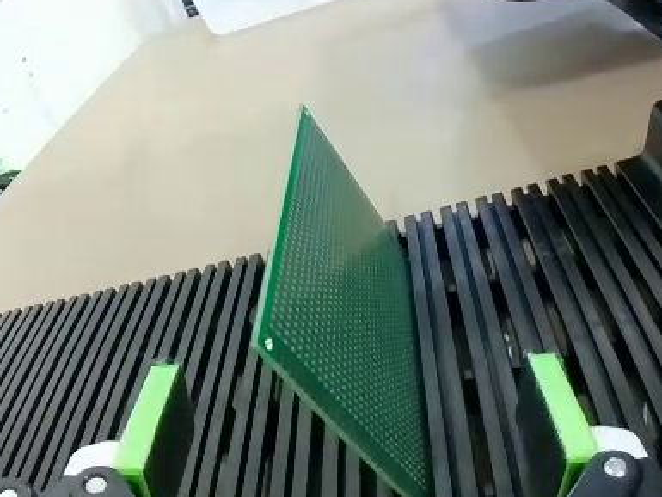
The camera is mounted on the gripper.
distance from camera to the rack at (585, 270)?
Estimated at 211 millimeters.

Estimate depth: the PCB at (344, 306).
It's 168 millimeters away.

Estimate the camera's range to the point at (594, 155).
I'd say 289 millimeters.

